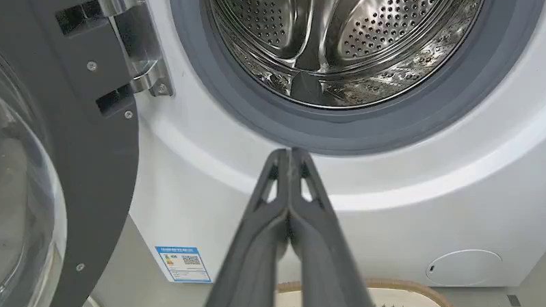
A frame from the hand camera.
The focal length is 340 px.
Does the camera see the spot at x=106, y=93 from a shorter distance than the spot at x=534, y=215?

Yes

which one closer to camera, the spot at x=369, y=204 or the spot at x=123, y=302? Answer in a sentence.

In this photo, of the spot at x=369, y=204 and the spot at x=123, y=302, the one closer to the camera is the spot at x=369, y=204.

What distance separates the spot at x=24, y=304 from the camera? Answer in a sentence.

The picture puts the spot at x=24, y=304 at a depth of 23.9 cm.

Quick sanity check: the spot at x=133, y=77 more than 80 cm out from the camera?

No

